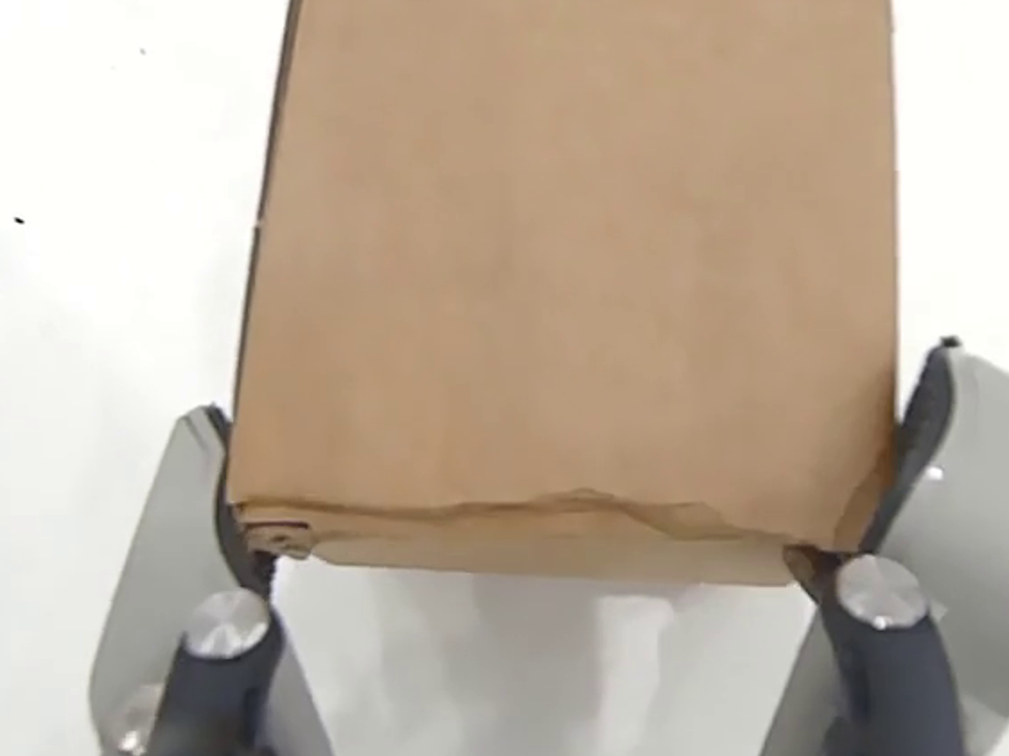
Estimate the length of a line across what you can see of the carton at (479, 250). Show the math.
Physical size: about 7.4 cm
Opposite edges: (255, 235), (896, 280)
Size in the image = sqrt((896 - 255)^2 + (280 - 235)^2) = 643 px
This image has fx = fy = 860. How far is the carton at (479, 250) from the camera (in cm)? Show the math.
Distance from the camera = focal length * physical size / size in the image = 860 * 7.4 / 643 = 9.9 cm
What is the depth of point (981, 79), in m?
0.20
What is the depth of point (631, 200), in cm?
9.9
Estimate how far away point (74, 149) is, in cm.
19.3
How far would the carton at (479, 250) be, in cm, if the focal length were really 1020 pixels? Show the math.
Distance from the camera = focal length * physical size / size in the image = 1020 * 7.4 / 643 = 11.7 cm
